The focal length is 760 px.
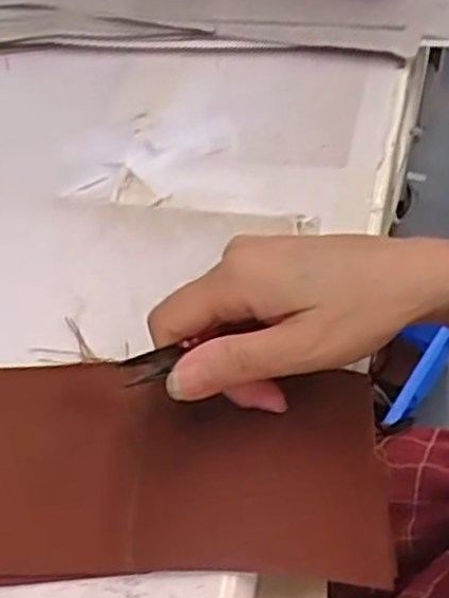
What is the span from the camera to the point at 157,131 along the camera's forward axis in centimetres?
53.2

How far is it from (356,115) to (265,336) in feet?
0.82

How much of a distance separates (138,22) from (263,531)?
41.8cm

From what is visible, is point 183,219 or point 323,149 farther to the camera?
point 323,149

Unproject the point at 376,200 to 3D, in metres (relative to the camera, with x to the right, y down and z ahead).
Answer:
(0.094, -0.059, 0.472)

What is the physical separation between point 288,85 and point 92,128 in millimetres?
135

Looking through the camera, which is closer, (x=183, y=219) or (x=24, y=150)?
(x=183, y=219)

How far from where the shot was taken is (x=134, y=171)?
51.3 cm

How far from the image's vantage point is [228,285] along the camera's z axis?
32.8cm

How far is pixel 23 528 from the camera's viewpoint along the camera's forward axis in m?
0.33

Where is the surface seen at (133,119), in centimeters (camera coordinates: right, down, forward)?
(-5.9, -11.7, 54.1)

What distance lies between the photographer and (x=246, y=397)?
0.35m

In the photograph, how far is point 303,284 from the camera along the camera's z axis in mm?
320

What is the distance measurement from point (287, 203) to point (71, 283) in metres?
0.14

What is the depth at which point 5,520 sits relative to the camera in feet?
1.11

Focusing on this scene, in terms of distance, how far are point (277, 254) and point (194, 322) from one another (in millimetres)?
46

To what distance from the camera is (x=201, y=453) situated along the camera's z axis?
1.122 feet

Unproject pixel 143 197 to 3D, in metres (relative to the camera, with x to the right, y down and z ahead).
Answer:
(-0.048, -0.060, 0.486)

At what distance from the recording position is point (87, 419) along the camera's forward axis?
0.36 metres

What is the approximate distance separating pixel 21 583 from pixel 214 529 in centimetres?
8.5
